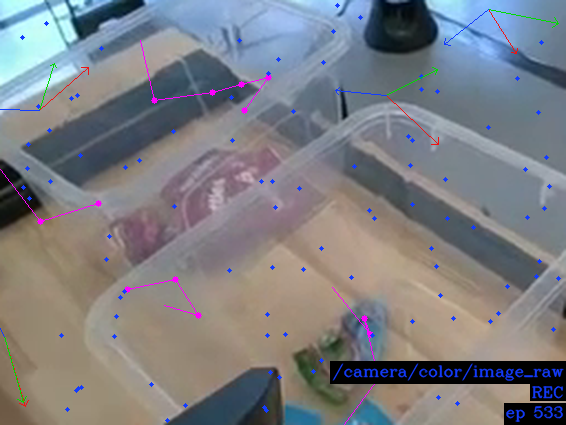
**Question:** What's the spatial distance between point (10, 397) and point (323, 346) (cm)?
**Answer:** 23.8 centimeters

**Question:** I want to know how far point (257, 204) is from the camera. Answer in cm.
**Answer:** 48.6 centimeters

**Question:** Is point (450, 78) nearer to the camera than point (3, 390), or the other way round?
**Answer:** point (3, 390)

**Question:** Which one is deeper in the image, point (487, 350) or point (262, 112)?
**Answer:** point (262, 112)

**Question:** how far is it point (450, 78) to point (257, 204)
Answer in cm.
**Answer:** 190.7 centimeters

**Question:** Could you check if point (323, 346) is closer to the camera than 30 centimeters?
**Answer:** no

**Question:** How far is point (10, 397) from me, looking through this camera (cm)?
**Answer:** 56.0 centimeters

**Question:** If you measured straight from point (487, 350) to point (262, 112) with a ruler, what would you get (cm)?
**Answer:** 26.8 centimeters

